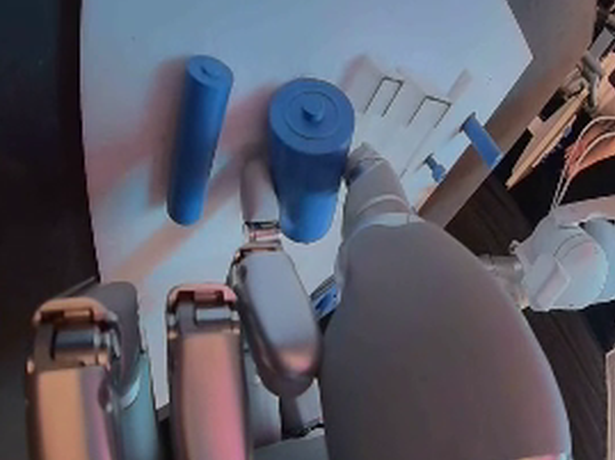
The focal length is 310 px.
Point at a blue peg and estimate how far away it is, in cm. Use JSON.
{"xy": [307, 154], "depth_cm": 10.5}
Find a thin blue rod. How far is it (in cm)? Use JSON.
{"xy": [200, 133], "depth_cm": 8.5}
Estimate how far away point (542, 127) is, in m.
1.32
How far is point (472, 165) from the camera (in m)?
0.48
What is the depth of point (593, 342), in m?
2.08
